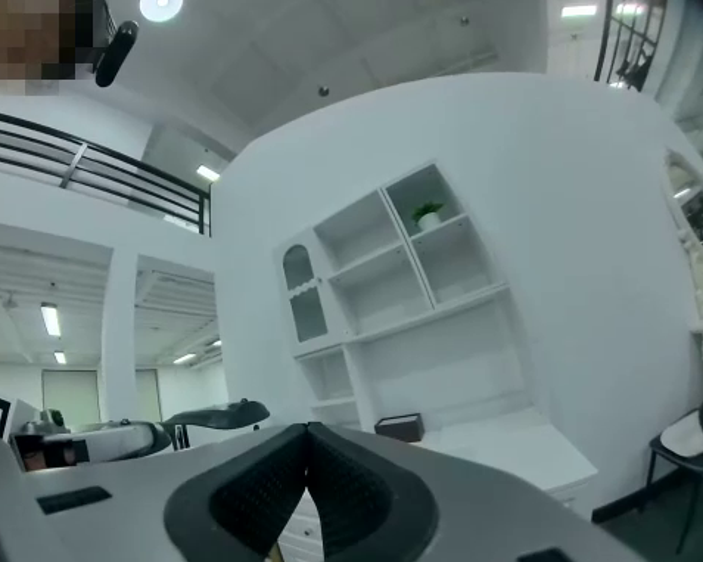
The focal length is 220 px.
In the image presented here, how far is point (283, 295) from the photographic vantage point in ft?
3.764

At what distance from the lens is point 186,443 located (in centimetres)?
74.6

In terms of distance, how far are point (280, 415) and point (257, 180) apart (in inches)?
80.55

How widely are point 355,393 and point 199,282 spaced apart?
88.55 inches

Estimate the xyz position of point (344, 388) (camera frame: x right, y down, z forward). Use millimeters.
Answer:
(-26, 580, 1125)

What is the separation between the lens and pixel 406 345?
1077mm

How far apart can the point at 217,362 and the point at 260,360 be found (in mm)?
4216

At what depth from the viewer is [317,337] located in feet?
3.278

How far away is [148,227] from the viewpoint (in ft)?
4.818

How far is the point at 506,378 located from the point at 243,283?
1819mm

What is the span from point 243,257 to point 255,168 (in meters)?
0.985

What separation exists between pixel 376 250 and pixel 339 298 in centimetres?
35.0

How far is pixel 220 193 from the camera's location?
2315mm

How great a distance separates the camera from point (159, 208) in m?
1.826

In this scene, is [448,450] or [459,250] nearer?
[448,450]

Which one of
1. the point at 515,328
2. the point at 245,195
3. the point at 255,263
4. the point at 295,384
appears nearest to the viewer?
the point at 515,328

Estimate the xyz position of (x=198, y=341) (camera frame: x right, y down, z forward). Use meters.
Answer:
(-3.319, 1.261, 4.012)

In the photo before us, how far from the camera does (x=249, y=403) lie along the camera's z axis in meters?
1.032

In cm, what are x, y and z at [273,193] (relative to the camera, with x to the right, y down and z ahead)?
(-63.0, -75.0, 177.5)

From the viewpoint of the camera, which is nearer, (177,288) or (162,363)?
(177,288)

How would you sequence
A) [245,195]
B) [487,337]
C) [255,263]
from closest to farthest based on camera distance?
[487,337] < [255,263] < [245,195]

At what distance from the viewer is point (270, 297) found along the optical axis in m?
1.516

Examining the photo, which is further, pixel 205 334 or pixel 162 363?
pixel 162 363
